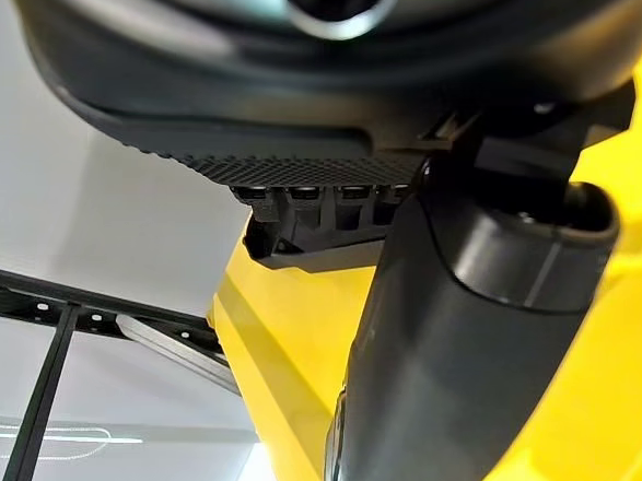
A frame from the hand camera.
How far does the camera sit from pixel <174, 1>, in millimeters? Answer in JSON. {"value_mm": 43}
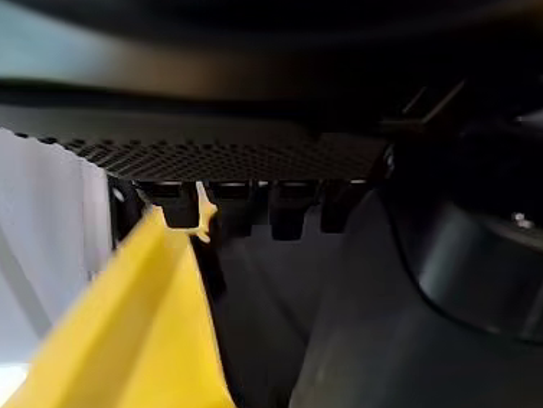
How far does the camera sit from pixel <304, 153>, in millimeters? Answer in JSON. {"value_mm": 73}
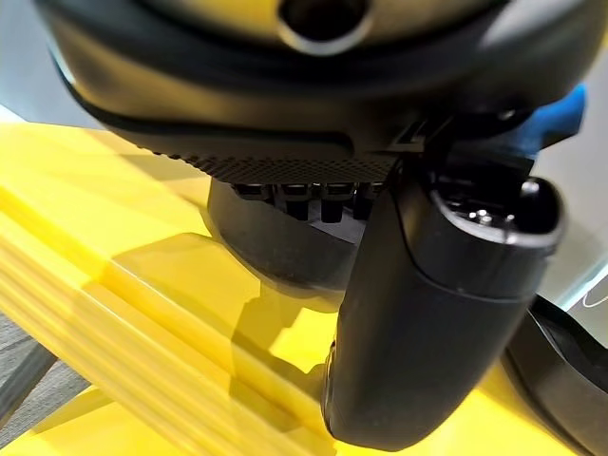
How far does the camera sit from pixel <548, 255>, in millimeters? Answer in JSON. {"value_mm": 49}
